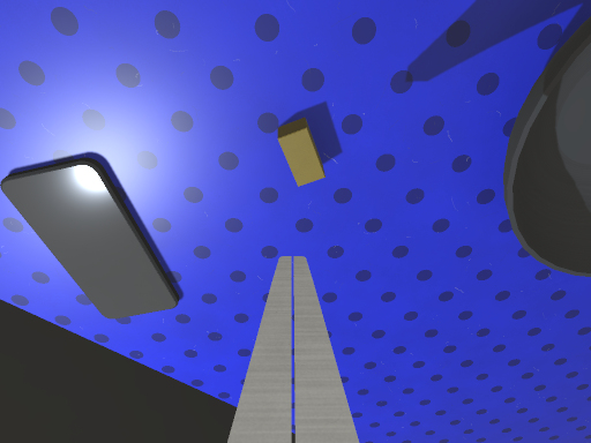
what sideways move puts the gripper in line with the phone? left by 14.4 centimeters
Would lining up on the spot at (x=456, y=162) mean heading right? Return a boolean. true
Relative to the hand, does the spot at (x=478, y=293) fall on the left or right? right
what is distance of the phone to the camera 26.1 centimeters
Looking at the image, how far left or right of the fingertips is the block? right by 0.5 centimeters
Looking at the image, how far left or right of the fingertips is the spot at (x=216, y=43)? left by 4.1 centimeters
